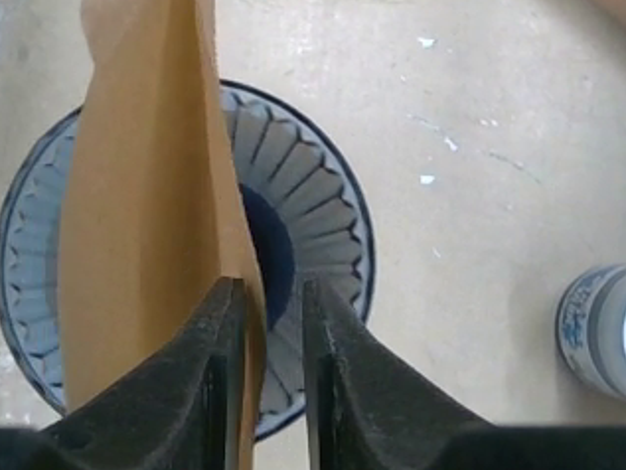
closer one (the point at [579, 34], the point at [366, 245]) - the point at [366, 245]
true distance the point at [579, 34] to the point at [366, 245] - 26.7 cm
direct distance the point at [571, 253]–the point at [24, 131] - 28.5 cm
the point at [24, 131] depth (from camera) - 38.9 cm
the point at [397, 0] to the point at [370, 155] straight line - 8.3 cm
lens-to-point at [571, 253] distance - 39.8 cm
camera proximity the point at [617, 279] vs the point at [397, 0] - the point at [617, 279]
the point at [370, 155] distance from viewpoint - 39.6 cm
